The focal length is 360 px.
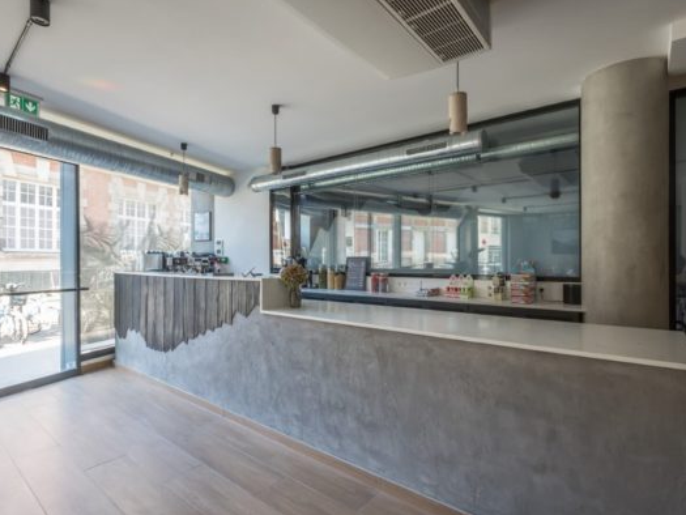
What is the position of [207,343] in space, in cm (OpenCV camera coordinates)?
(-127, 79, 333)

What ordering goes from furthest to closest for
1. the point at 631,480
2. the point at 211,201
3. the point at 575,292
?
1. the point at 211,201
2. the point at 575,292
3. the point at 631,480

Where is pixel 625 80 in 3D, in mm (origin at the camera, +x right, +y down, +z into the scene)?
(1951, -1227, 2602)

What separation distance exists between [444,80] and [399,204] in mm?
1782

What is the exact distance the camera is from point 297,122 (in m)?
3.63

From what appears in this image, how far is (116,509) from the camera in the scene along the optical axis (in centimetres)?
196

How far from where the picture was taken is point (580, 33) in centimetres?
226

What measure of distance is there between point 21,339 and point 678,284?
6.11 m

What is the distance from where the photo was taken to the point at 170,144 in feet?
14.0

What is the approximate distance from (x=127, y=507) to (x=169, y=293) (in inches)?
85.5

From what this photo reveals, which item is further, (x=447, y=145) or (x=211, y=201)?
(x=211, y=201)

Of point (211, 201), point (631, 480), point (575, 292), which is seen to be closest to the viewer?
point (631, 480)

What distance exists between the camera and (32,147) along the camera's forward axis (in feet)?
9.83

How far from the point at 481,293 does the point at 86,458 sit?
3.55 m

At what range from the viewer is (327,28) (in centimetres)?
188

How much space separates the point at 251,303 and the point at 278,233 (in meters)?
2.52

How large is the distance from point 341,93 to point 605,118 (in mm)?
1947

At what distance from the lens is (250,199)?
5.48 meters

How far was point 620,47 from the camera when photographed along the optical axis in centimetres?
243

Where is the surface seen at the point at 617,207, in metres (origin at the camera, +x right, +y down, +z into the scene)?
(1.92, -0.35, 2.63)

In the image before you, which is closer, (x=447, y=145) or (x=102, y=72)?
(x=102, y=72)

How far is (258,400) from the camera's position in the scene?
114 inches

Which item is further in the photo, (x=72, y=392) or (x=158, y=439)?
(x=72, y=392)
